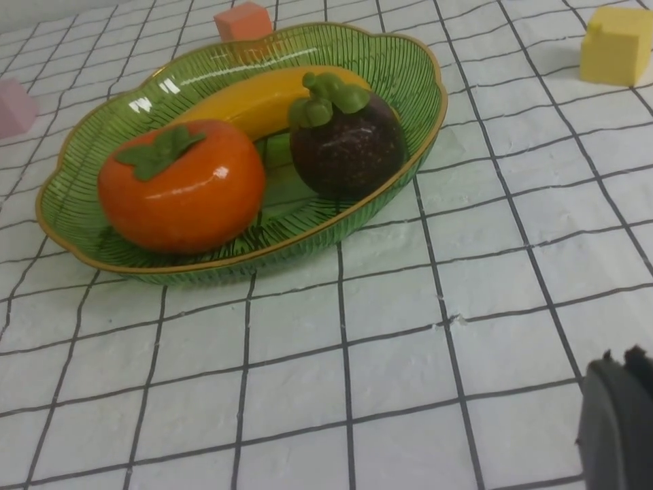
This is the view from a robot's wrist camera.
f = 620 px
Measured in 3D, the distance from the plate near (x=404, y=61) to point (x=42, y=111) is 0.34 meters.
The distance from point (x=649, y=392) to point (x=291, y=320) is 0.23 meters.
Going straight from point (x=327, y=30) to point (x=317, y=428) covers 0.30 meters.
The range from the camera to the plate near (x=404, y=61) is 0.41 meters.
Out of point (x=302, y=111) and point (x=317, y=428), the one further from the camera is point (x=302, y=111).
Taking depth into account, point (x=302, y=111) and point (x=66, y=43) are 0.47 meters apart.
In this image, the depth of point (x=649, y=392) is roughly 0.09 meters.
